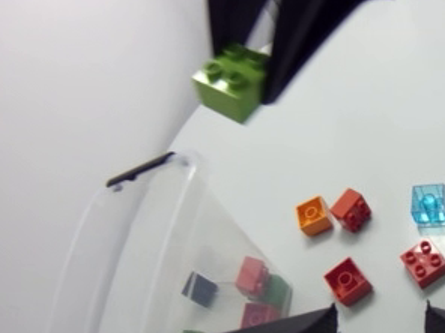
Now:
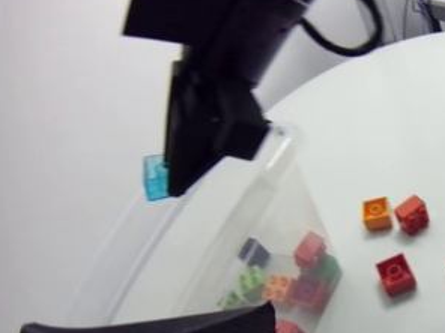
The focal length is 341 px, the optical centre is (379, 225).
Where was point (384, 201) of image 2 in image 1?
[318, 202]
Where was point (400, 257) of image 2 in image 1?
[348, 262]
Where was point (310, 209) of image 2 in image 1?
[237, 237]
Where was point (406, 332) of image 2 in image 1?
out of view
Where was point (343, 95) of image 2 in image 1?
hidden
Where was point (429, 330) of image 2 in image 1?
out of view
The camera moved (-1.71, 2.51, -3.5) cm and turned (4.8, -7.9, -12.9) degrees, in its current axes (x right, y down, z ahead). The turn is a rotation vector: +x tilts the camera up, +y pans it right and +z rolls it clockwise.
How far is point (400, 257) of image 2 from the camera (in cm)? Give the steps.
Match in image 1: (348, 262)
Lens distortion: small
Corrected for the turn = (348, 262) rotated by (-4.8, 7.9, 12.9) degrees = (384, 288)
Parallax in y = 288 − 257 = 31 px
Pixels from centre = 288 − 225 = 63 px
Depth = (focal length × move down − pixels from centre × move ahead) / parallax = (341 × 2.51 − 63 × (-3.5)) / 31 = (855.91 − (-220.5)) / 31 = 1076.41 / 31 = 34.7 cm
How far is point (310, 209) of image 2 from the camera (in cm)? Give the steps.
Match in image 1: (237, 237)
Lens distortion: too large to triangulate
Depth ≈ 30.8 cm
